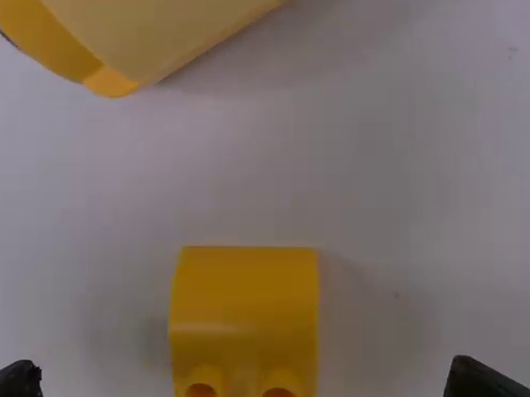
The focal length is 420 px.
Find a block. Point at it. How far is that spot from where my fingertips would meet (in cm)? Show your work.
Where the fingertips would meet: at (243, 382), depth ≈ 9.5 cm
Block: at (245, 310), depth ≈ 8.4 cm
Ahead = object depth - fingertip depth = 8.4 - 9.5 = -1.1 cm
Right of the fingertips ≈ 0.0 cm
Down from the fingertips ≈ -1.9 cm
Total distance = √(ahead² + right² + down²) = √((-1.1)² + 0.0² + (-1.9)²) = 2.2 cm
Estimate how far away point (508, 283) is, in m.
0.095
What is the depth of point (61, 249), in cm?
10.6
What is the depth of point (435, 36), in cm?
7.8
